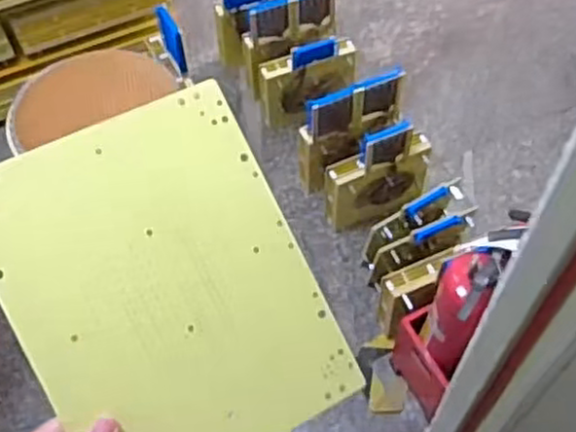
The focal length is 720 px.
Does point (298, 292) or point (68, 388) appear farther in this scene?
point (298, 292)

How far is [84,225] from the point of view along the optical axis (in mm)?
481

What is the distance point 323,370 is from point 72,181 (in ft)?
0.710

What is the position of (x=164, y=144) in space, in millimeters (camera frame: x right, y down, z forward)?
(-85, -49, 501)

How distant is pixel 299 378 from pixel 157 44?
1578mm

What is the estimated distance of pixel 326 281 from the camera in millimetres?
1784

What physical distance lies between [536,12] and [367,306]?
4.332 ft

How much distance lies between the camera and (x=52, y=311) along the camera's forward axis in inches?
18.30

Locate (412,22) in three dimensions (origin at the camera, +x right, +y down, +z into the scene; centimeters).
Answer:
(40.1, -62.2, 237.1)

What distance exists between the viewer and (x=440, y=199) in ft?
5.528

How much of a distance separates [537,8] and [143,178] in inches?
90.88

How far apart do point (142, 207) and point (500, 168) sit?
1.644 meters

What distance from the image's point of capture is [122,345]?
0.473 metres

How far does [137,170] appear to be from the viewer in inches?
19.46

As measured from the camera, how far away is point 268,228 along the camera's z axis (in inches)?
20.27

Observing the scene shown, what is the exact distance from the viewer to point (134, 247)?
19.16 inches

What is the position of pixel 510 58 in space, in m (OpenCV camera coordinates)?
(0.706, -0.497, 2.320)

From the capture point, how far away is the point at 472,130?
2076 mm

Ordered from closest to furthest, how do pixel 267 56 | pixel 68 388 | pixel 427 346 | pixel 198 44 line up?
pixel 68 388, pixel 427 346, pixel 267 56, pixel 198 44

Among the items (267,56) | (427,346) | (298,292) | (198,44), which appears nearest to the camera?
(298,292)

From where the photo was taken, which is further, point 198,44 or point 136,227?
point 198,44

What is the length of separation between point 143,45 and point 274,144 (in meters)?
0.431
